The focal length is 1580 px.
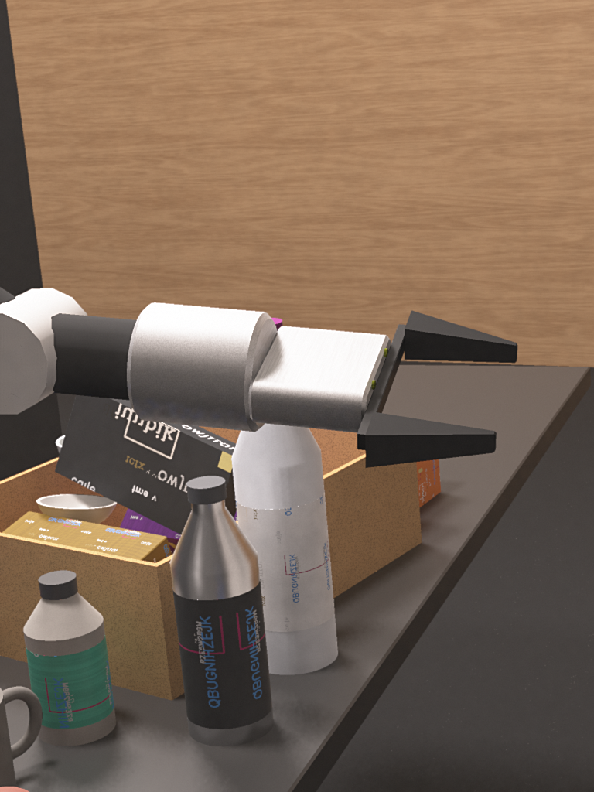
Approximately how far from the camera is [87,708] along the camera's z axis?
125.6cm

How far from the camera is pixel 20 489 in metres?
1.570

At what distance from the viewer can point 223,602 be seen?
3.957ft

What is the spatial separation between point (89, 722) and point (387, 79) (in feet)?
12.708

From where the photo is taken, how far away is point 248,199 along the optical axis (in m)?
5.226

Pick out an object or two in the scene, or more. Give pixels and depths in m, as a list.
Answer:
- bowl (77, 506): 1.545 m

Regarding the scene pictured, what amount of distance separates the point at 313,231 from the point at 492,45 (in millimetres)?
852

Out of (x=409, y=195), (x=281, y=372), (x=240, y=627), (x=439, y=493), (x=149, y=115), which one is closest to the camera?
(x=281, y=372)

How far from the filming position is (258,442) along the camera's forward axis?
4.297ft

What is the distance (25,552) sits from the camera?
1.385 m

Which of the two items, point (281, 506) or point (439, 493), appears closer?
point (281, 506)

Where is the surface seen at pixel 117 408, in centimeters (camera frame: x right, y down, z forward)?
(-17.1, 1.2, 150.6)

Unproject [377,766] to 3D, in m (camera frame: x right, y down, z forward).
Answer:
(0.131, 0.601, 2.571)

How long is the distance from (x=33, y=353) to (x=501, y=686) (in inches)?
82.71

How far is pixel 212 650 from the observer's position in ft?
3.990

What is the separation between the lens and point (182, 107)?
524.1cm

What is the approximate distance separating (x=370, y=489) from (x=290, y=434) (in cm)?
25.2

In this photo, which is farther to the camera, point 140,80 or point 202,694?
point 140,80
